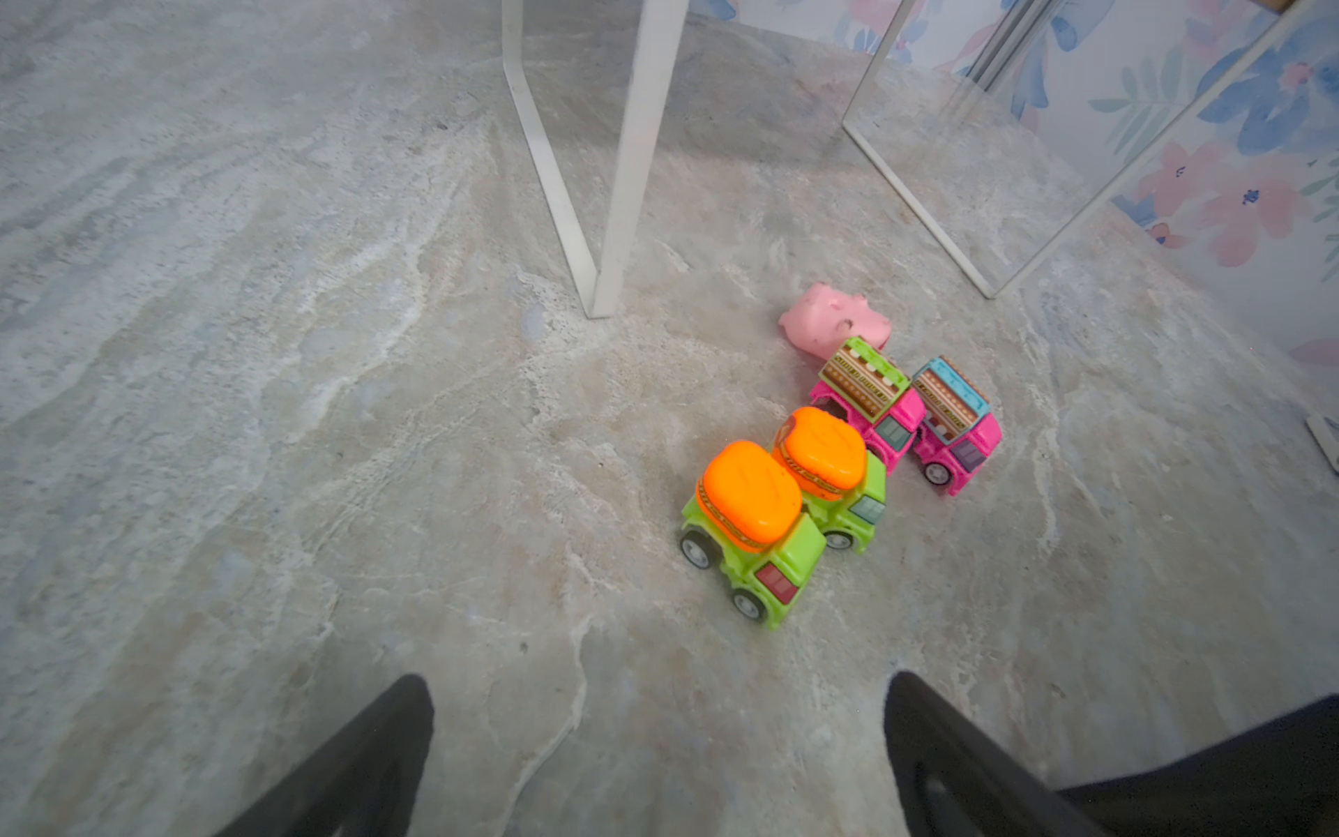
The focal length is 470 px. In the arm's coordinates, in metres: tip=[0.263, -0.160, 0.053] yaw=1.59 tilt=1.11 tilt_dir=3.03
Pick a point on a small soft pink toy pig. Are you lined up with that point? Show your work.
Small soft pink toy pig: at (830, 315)
Going straight down, the gripper lands at: (612, 725)
Gap right in the picture: about 0.088 m
Gap up in the picture: about 0.152 m
Picture right, in the arm's axes = (cos(yaw), sin(yaw)) = (cos(1.59), sin(1.59)) = (-0.019, 1.000)
Picture up, in the arm's axes = (-sin(yaw), cos(yaw)) = (-1.000, -0.019)
Move = gap right * picture right + gap up * picture up = 0.088 * (-0.019, 1.000) + 0.152 * (-1.000, -0.019) = (-0.154, 0.085) m
Goal = tip + move = (0.263, -0.160) + (-0.154, 0.085) = (0.109, -0.075) m
Length of the move = sqrt((-0.154)^2 + 0.085^2) = 0.176 m
Lined up (within 0.02 m)? 0.176 >= 0.02, so no
